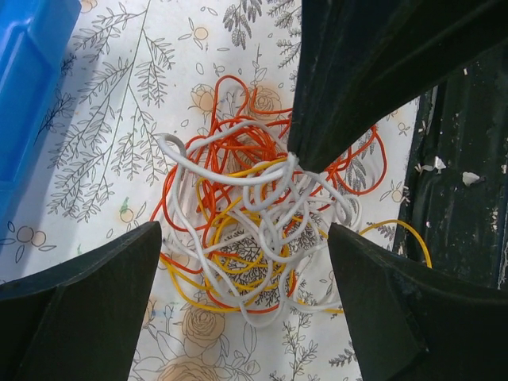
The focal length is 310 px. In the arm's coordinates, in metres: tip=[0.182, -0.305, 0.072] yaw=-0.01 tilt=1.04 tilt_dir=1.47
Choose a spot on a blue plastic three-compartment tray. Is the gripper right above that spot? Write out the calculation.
Blue plastic three-compartment tray: at (36, 27)
Spot straight below the gripper: (232, 233)
Offset right in the picture ≈ -0.100 m
Offset up in the picture ≈ 0.093 m
Picture right, in the arm's axes = (cos(yaw), sin(yaw)) = (cos(-0.01), sin(-0.01)) = (1.000, -0.010)
Picture up, in the arm's axes = (-sin(yaw), cos(yaw)) = (0.010, 1.000)
Move = offset right × picture right + offset up × picture up = -0.100 × (1.000, -0.010) + 0.093 × (0.010, 1.000) = (-0.099, 0.094) m
Goal = tip + move = (0.182, -0.305) + (-0.099, 0.094) = (0.083, -0.211) m
Distance to move = √((-0.099)² + 0.094²) = 0.137 m
Lined up (within 0.02 m)? 0.137 ≥ 0.02, so no
